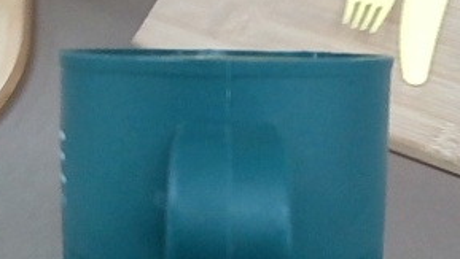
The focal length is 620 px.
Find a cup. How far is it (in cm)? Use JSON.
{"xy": [226, 172], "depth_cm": 10.0}
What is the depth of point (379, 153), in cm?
13.1
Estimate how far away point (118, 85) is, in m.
0.113
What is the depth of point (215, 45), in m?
0.352
